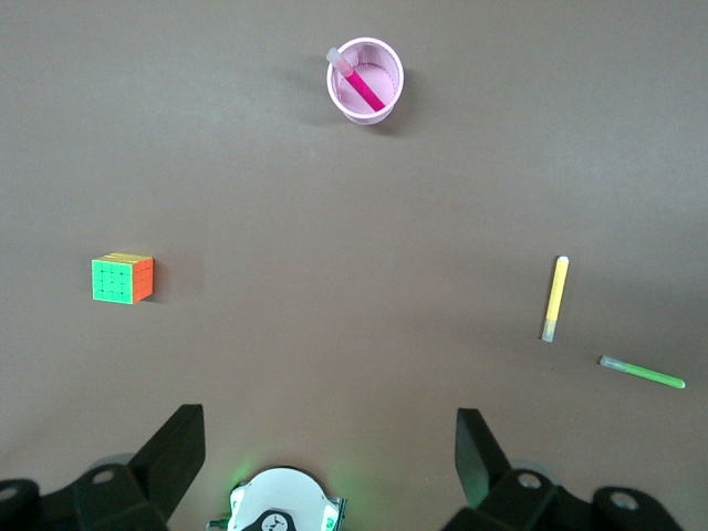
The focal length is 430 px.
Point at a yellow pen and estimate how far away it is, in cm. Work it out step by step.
Location: (561, 264)
Edge pixels: (546, 341), (564, 255)
Size in pixels = √((564 − 546)² + (341 − 255)²) = 88 px
Real size ≈ 13.3 cm
Depth = focal length × real size ÷ size in pixels = 430 × 13.3 ÷ 88 = 65.0 cm
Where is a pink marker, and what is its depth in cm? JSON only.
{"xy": [343, 66], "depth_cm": 49.6}
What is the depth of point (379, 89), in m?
0.589
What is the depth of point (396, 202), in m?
0.625
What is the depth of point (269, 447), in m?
0.725
